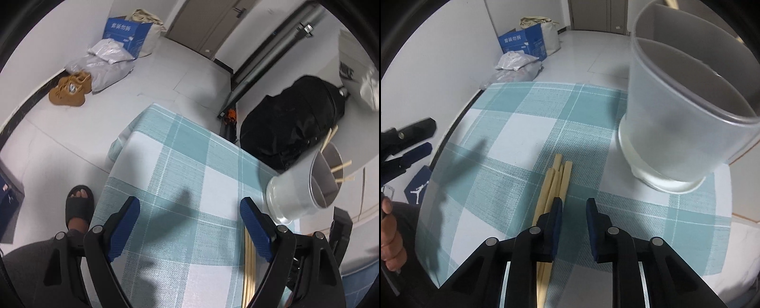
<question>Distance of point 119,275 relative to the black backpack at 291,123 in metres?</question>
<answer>about 0.518 m</answer>
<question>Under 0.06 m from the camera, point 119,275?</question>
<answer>no</answer>
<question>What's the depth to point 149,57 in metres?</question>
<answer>about 1.072 m</answer>
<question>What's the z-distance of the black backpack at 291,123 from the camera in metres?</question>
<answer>about 0.358 m</answer>
